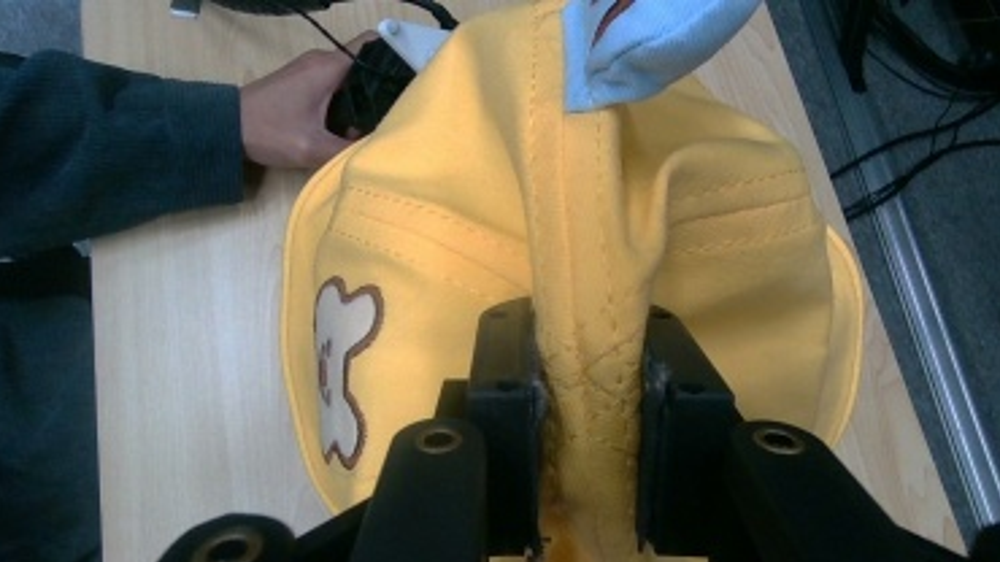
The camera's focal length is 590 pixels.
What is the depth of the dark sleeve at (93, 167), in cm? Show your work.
Actual size ~ 11.3 cm
Endpoints: (93, 63), (93, 236)
Size in pixels = 236 - 63 = 173 px
Depth = focal length * actual size / size in pixels = 590 * 11.3 / 173 = 38.5 cm
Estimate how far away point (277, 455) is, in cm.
39.9
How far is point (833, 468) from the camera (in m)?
0.066
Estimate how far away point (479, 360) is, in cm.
8.4
